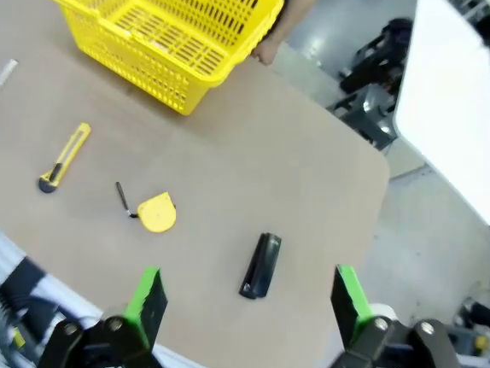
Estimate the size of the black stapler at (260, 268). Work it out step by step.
True span ≈ 11.7 cm
Edge pixels: (251, 298), (272, 234)
Span in the image = √((272 - 251)² + (298 - 234)²) = 67 px
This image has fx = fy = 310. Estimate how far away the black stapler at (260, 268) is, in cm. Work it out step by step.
Depth = focal length × true span / span in the image = 310 × 11.7 / 67 = 54.1 cm
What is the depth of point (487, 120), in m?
1.05
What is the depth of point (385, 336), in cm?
8.6
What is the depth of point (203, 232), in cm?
53.3
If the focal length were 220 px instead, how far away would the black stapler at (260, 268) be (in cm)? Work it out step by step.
Depth = focal length × true span / span in the image = 220 × 11.7 / 67 = 38.4 cm
